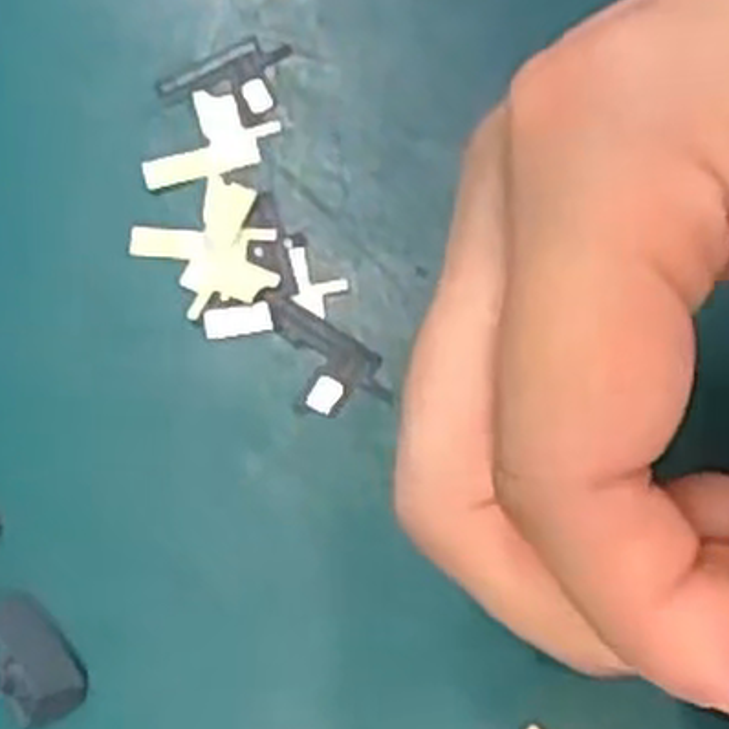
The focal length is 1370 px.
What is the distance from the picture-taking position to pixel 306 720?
0.765 feet

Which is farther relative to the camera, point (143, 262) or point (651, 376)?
point (143, 262)

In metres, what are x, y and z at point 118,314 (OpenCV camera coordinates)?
(-0.045, -0.009, 0.254)

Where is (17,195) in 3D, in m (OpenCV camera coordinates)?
(-0.065, -0.032, 0.260)

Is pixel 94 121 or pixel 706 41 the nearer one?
pixel 706 41

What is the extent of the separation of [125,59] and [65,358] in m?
0.061

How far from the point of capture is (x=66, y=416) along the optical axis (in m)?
0.248

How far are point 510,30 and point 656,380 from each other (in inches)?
5.73

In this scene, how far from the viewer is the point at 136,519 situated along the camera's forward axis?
0.242 m

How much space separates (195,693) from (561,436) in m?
0.118

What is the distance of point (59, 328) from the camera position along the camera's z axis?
25.3 cm

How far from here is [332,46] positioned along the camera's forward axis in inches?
10.49

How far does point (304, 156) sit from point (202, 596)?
0.085 m

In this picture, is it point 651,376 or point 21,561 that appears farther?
point 21,561

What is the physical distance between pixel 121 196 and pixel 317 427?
59mm

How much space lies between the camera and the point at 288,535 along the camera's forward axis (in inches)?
9.44

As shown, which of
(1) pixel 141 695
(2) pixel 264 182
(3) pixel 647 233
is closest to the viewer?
(3) pixel 647 233

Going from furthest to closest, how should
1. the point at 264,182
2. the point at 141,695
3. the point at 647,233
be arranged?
1. the point at 264,182
2. the point at 141,695
3. the point at 647,233

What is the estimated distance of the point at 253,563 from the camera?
0.239 m

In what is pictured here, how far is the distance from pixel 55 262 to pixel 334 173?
0.055 m

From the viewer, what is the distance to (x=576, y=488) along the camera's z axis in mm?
139

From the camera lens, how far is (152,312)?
0.254 meters

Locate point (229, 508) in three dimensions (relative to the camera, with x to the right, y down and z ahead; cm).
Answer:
(-2.4, 2.5, 24.2)
